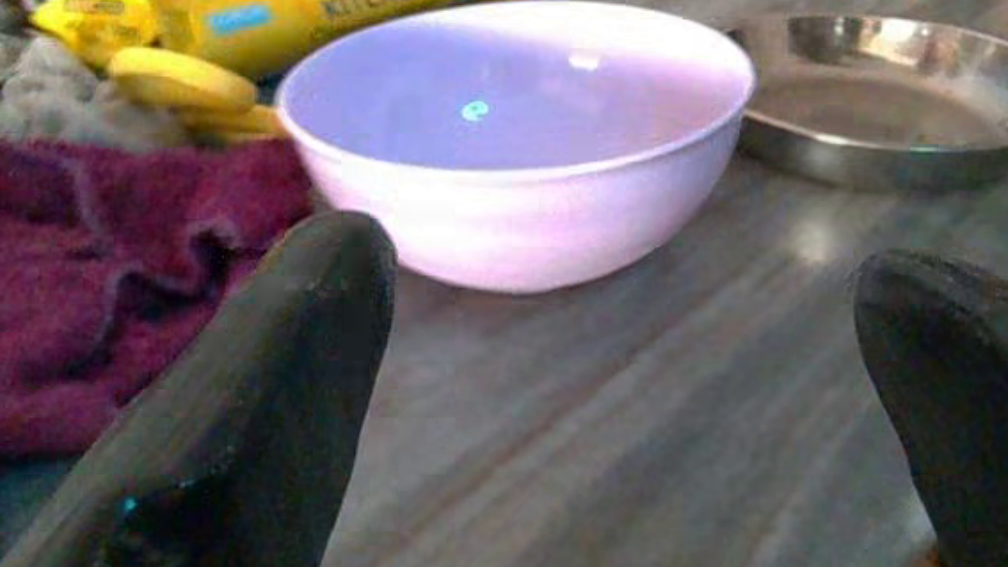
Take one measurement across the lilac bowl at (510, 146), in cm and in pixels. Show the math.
Real size ~ 11.3 cm
Edges: (297, 146), (735, 146)
Apparent size = 735 - 297 = 438 px
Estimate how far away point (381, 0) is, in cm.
37.1
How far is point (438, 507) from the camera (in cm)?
15.9
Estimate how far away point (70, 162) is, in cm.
21.0
